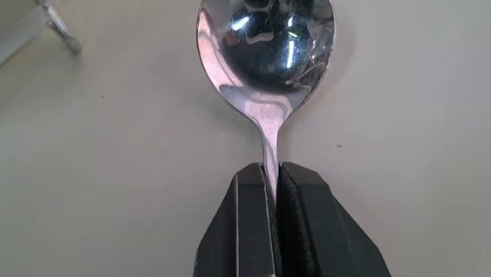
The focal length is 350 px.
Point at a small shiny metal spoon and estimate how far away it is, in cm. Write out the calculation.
Location: (266, 22)
Edge pixels: (198, 46), (313, 90)
Size in the image = sqrt((313 - 198)^2 + (90 - 46)^2) = 123 px
Actual size: about 3.7 cm
Depth = focal length * actual size / size in the image = 350 * 3.7 / 123 = 10.5 cm
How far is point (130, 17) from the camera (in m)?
0.13
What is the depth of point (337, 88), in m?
0.11
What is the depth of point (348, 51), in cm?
11.8
